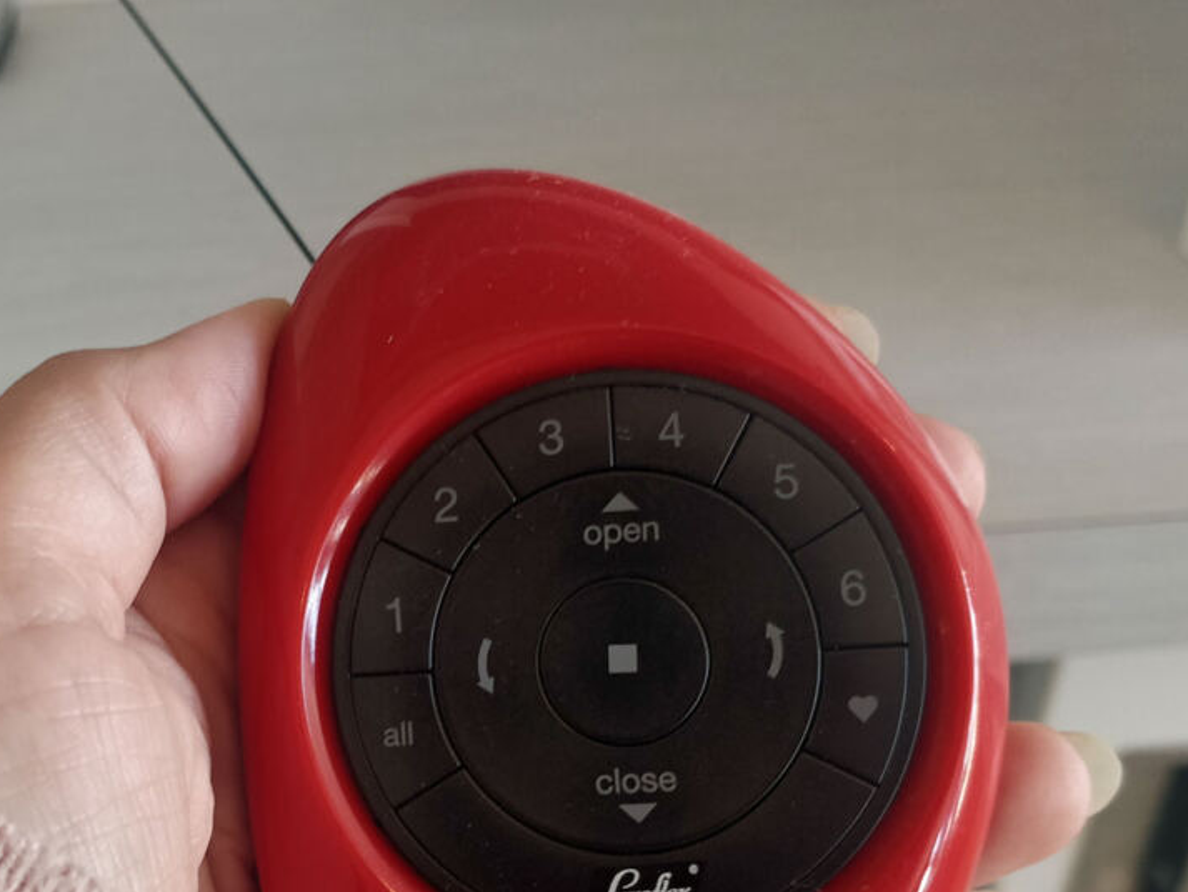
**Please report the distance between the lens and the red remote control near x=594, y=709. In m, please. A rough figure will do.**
0.33 m

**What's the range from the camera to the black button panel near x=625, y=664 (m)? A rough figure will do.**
0.33 m

